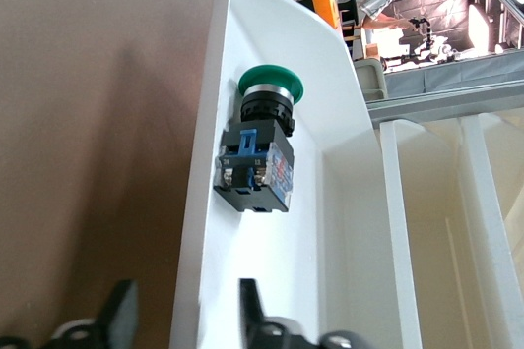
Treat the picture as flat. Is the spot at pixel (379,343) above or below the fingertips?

In the picture, the spot at pixel (379,343) is below the fingertips.

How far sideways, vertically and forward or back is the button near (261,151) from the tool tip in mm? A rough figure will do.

The button near (261,151) is 34 millimeters to the right, 62 millimeters up and 28 millimeters forward.

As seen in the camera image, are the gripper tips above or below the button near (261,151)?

The gripper tips appear below the button near (261,151) in the camera image.

